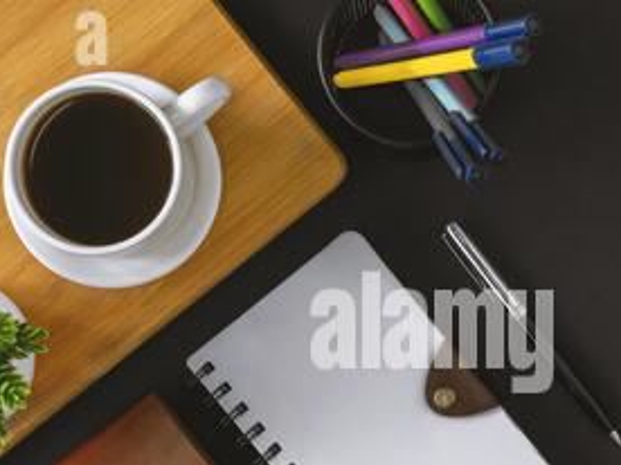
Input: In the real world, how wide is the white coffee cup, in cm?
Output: 7.7 cm
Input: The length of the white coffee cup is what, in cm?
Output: 10.8 cm
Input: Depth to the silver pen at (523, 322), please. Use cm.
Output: 96.8 cm
